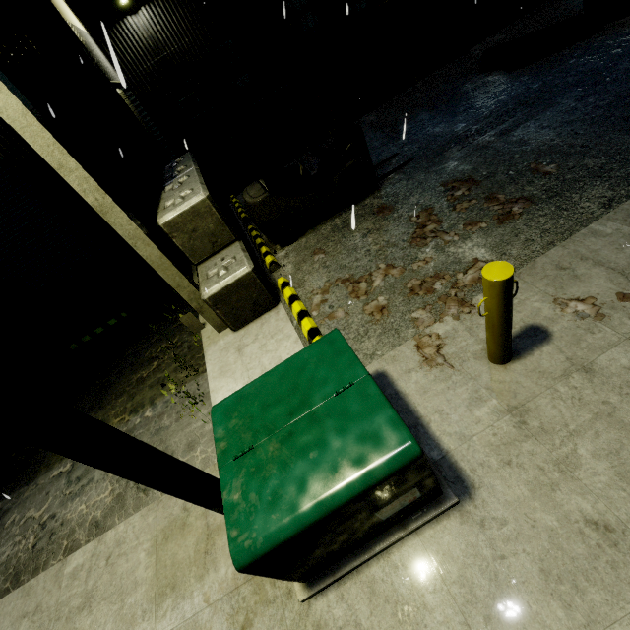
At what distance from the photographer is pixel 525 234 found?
4262 mm

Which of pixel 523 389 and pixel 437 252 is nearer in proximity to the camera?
pixel 523 389

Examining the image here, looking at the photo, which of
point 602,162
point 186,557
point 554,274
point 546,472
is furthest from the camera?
point 602,162

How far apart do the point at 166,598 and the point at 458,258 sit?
5120 millimetres

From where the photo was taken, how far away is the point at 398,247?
517cm

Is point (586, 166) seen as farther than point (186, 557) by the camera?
Yes

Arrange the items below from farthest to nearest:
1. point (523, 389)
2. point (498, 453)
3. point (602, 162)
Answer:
point (602, 162)
point (523, 389)
point (498, 453)

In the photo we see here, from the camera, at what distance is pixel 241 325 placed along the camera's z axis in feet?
18.2

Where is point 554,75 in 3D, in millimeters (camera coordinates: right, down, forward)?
(5157, -5157, 6777)

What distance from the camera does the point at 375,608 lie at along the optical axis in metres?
2.34

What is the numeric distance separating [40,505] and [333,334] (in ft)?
20.4

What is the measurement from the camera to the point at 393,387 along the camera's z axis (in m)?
3.44

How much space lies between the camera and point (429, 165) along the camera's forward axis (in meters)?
6.45

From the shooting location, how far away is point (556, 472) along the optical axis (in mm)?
2430

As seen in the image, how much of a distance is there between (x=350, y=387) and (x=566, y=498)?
1765mm

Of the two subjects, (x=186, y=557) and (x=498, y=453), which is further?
(x=186, y=557)

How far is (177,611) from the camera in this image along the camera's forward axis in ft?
9.41

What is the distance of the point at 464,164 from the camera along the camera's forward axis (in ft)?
19.5

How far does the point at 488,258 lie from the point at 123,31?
1513 cm

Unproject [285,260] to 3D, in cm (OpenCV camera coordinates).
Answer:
(-58, -110, 633)

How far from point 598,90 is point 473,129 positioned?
205 cm

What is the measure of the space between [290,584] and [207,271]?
4.44 metres

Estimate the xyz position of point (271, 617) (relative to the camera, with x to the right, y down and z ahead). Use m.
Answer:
(-0.36, 2.46, 2.56)
